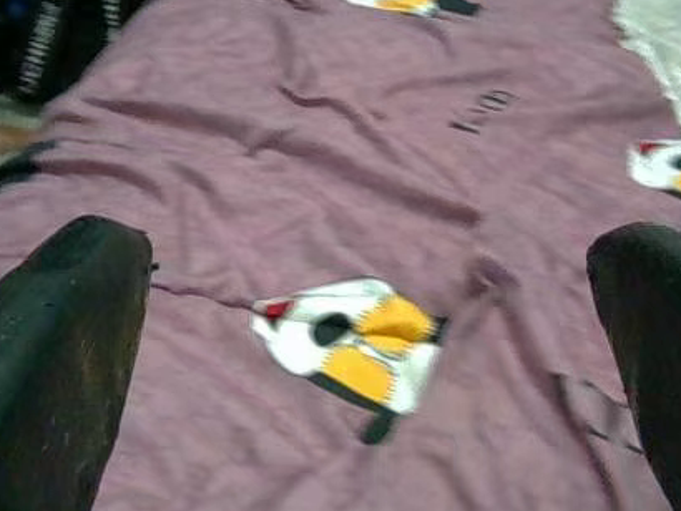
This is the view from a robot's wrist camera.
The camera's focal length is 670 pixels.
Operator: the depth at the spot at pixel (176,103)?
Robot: Approximately 48.6cm.
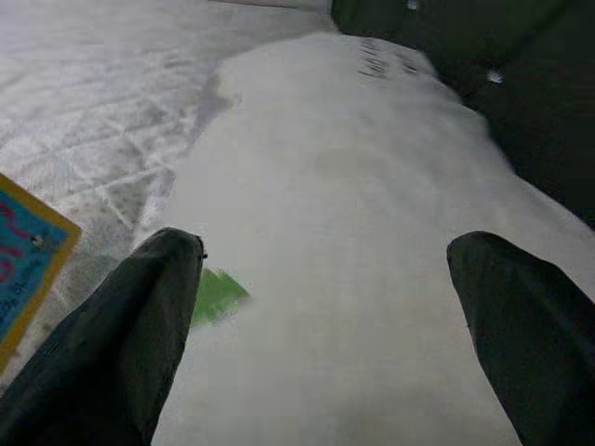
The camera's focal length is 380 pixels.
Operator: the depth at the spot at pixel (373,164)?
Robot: Approximately 24.4cm.
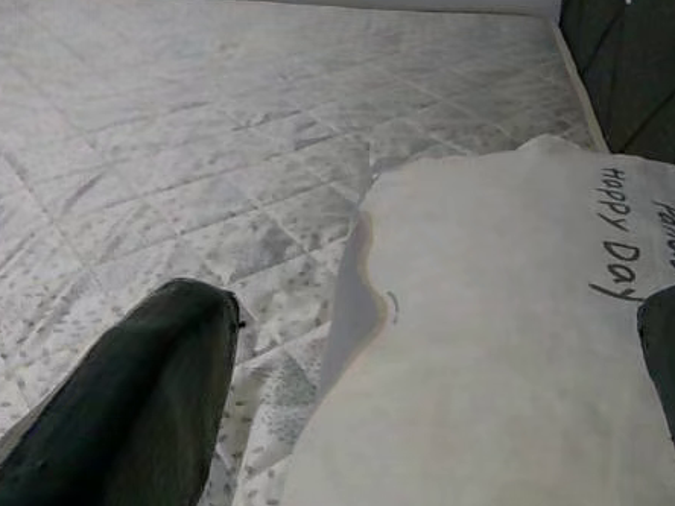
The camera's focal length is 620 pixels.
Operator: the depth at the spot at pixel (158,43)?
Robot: Approximately 111.7cm.
